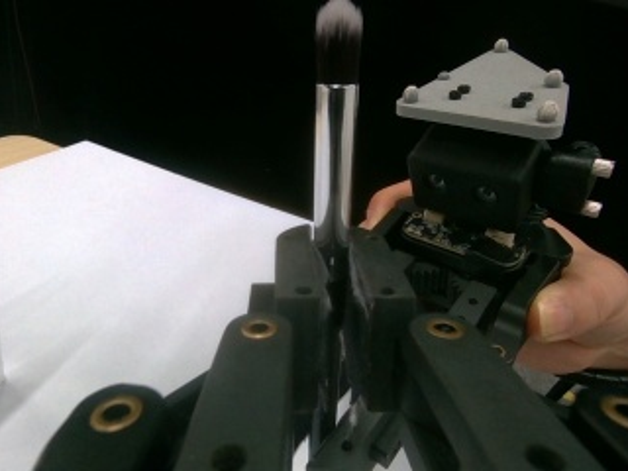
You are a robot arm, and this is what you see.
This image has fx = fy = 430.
<question>What's the straight distance from the spot at (460, 299) over to the makeup brush at pixel (334, 148), in m? Reply in plain English.</question>
<answer>They're about 0.093 m apart.</answer>
<question>I'd like to know the distance between the spot at (6, 97) and the spot at (252, 395). Report lengths in m. Reply in plain English.</question>
<answer>About 1.487 m apart.</answer>
<question>Which lies at a shorter distance from the camera: the makeup brush at pixel (334, 148) or the spot at (6, 97)? Reply in plain English.</question>
<answer>That would be the makeup brush at pixel (334, 148).</answer>
<question>If you measured from the camera, would the spot at (356, 254) or the spot at (103, 214) be closer? Reply in plain English.</question>
<answer>That's the spot at (356, 254).</answer>
